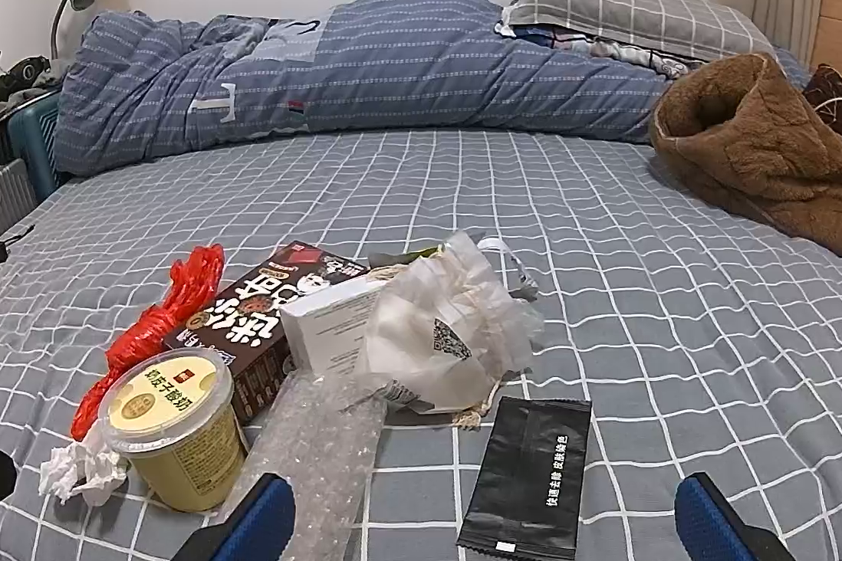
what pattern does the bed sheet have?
white grid lines on grey

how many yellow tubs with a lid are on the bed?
just one

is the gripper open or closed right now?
the gripper is open, with its two blue fingers spread wide apart.

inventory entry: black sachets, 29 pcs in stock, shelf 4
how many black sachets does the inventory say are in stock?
the inventory lists 29 pcs of black sachets in stock.

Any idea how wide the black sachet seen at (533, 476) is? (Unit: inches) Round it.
2

